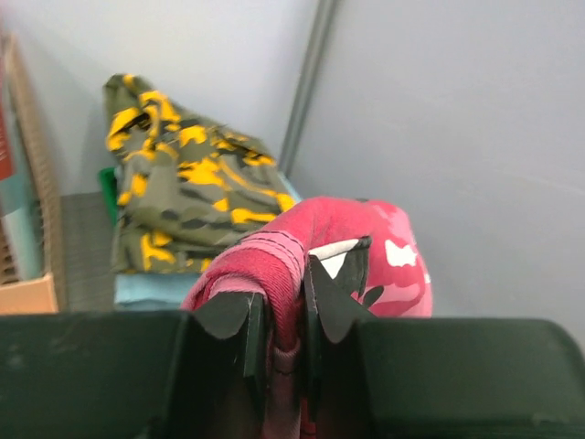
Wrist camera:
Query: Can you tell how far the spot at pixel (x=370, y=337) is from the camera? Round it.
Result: Roughly 3 cm.
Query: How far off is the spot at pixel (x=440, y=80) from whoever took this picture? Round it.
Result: Roughly 46 cm.
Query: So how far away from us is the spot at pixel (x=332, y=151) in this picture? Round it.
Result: Roughly 68 cm.
